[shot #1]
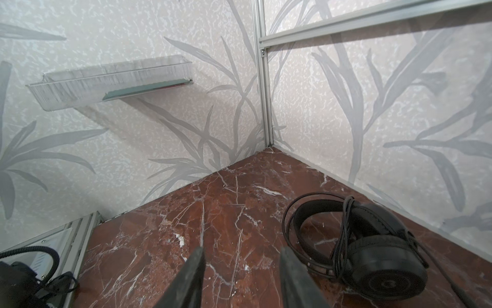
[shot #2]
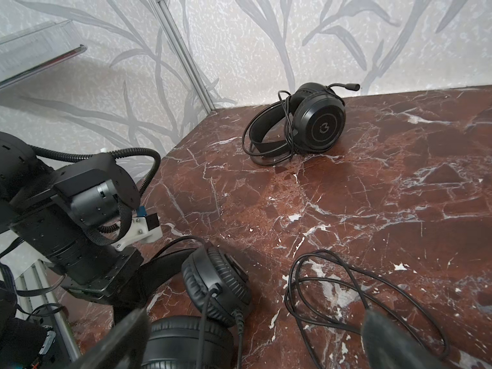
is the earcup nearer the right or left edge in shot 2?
left
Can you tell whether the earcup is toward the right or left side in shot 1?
right
